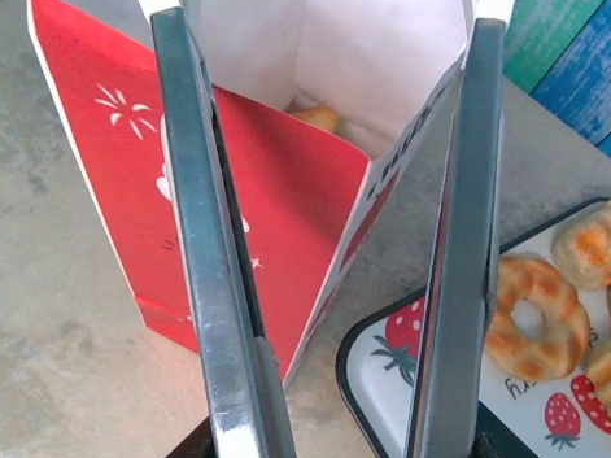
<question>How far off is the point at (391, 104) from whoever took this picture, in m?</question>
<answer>0.366</answer>
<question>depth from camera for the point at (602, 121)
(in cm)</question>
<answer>53.3</answer>
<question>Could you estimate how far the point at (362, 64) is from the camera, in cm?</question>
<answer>35.3</answer>
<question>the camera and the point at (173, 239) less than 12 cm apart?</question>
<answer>No</answer>
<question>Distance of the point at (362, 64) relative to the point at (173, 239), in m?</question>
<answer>0.195</answer>
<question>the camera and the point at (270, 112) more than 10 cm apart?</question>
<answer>Yes</answer>
